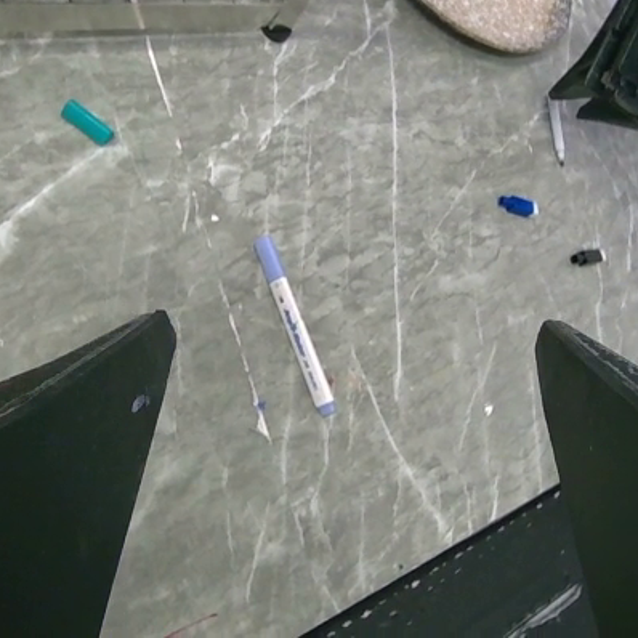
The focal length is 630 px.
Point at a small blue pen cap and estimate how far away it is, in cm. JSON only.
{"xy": [72, 113], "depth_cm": 37.9}
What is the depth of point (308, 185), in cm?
45.9
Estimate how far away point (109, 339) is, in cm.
12.2
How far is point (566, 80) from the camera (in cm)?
58.5
